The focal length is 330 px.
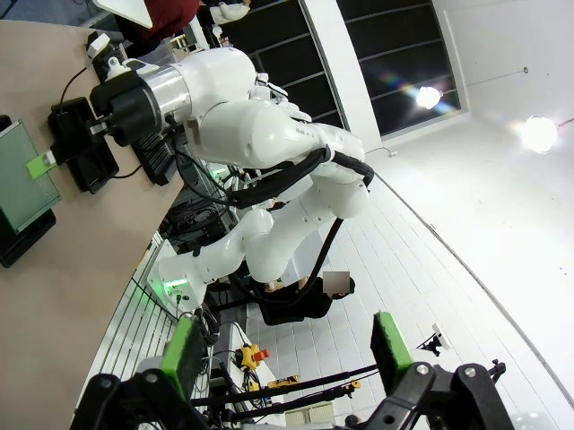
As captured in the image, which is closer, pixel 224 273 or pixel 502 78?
pixel 224 273

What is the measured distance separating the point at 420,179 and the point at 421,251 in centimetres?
127.6

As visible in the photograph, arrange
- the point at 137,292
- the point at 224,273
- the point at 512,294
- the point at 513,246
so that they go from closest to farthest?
the point at 137,292 → the point at 224,273 → the point at 512,294 → the point at 513,246

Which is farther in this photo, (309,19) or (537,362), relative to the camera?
(309,19)

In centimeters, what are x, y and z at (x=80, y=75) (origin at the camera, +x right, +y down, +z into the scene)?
(-49.6, -34.1, 60.4)

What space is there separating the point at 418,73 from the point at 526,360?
14.358ft

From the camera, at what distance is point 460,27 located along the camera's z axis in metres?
3.711

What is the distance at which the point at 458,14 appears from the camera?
11.820 ft

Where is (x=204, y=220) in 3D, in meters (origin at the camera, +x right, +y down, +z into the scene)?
(-0.619, 0.015, 2.326)

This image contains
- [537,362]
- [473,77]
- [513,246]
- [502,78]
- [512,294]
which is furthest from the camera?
[473,77]

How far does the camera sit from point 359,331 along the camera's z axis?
7.900 feet

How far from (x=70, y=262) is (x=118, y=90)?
293 mm

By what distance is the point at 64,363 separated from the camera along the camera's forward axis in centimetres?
34.7

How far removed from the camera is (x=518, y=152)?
3.181 metres

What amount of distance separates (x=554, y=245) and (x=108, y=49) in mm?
3019

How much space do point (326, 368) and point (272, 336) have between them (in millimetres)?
684

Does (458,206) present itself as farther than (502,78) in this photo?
No

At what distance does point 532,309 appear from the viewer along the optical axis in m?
1.774

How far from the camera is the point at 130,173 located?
2.469 ft

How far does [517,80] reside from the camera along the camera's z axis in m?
3.134

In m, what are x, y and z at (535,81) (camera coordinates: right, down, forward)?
(2.984, -1.661, 2.808)

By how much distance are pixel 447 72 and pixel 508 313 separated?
411.9cm

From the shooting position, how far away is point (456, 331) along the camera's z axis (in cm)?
199.1
